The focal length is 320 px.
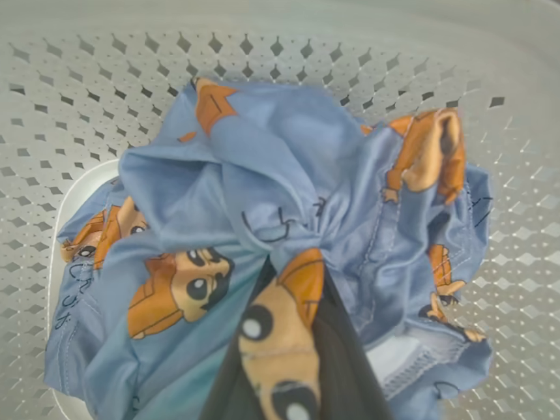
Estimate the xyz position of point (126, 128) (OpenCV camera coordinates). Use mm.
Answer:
(-86, -46, 182)

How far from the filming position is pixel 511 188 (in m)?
0.158

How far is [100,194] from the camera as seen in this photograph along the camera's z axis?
198mm

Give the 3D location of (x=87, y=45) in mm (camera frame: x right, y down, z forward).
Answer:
(-73, -62, 122)

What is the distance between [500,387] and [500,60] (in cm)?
16.4

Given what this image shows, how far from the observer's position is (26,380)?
0.174 metres

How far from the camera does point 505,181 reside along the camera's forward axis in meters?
0.159

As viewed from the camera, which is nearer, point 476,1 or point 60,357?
point 476,1

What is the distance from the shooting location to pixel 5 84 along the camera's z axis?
0.128 m

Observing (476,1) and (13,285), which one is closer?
(476,1)

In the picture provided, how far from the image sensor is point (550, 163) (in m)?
0.137

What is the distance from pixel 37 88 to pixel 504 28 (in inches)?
7.35

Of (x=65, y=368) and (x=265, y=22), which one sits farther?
(x=65, y=368)

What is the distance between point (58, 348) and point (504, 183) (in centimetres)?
26.4

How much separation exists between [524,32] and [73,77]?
0.179 metres

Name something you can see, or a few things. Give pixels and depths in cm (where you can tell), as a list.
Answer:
- perforated basket (4, 102): 13.4 cm
- blue animal-print clothes (291, 166)

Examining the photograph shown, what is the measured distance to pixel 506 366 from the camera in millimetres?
161

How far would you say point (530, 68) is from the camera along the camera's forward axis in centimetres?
11.9
